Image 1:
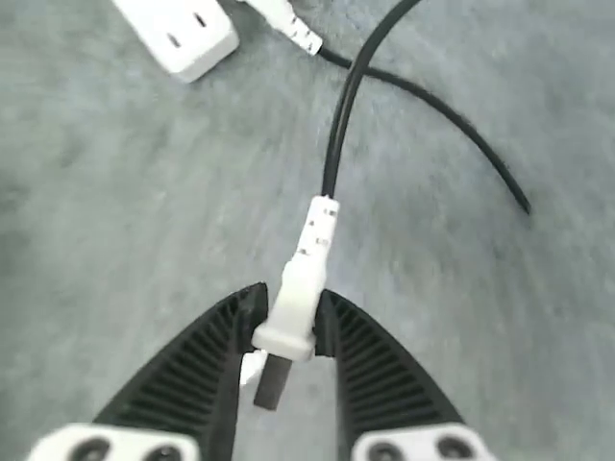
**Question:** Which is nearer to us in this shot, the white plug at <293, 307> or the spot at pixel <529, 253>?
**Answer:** Closer: the white plug at <293, 307>

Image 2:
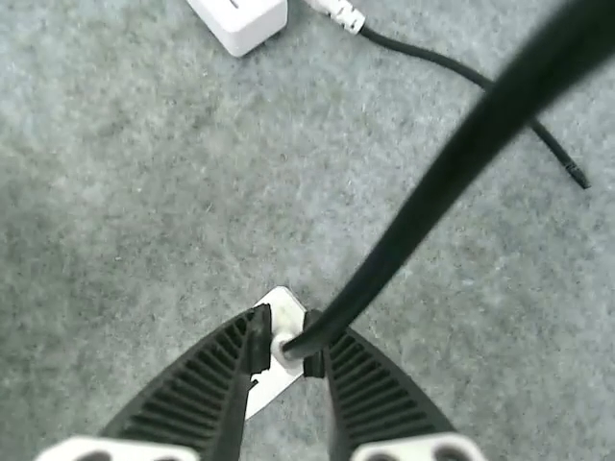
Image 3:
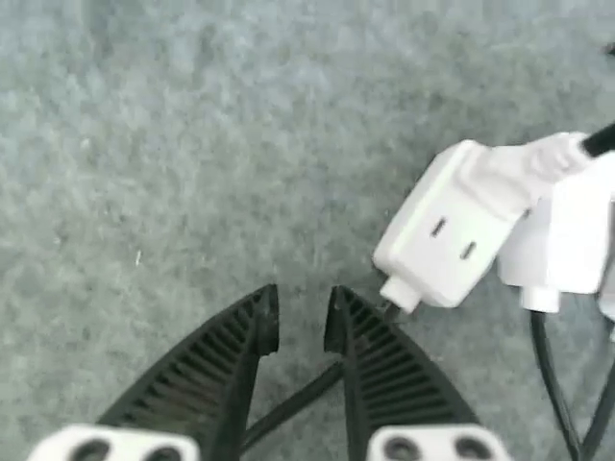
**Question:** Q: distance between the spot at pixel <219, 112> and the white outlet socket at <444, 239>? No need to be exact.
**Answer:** 84 millimeters

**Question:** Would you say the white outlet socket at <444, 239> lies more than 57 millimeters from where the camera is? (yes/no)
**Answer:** Yes.

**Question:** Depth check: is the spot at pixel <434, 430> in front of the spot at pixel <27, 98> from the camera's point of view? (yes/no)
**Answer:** Yes.

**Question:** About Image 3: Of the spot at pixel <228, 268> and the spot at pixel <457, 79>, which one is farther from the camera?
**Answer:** The spot at pixel <457, 79>, I'd say.

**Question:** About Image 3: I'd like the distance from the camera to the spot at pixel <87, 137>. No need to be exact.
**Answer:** Its depth is about 135 millimeters.

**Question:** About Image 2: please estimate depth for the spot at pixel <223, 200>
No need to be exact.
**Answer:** I'd estimate 182 millimeters.

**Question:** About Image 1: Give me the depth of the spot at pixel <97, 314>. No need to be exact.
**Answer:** Approximately 201 millimeters.

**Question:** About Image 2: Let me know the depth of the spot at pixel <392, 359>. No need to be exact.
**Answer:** Roughly 185 millimeters.

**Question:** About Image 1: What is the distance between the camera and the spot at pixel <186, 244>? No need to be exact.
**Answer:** The spot at pixel <186, 244> sits about 198 millimeters away.

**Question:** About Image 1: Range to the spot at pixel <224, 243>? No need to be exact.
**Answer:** Depth: 200 millimeters.

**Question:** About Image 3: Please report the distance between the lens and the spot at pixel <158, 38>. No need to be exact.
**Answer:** Roughly 142 millimeters.

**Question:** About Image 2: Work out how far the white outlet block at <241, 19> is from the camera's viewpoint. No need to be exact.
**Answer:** 165 millimeters from the camera.

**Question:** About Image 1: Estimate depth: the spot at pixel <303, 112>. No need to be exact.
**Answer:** It's 191 millimeters away.

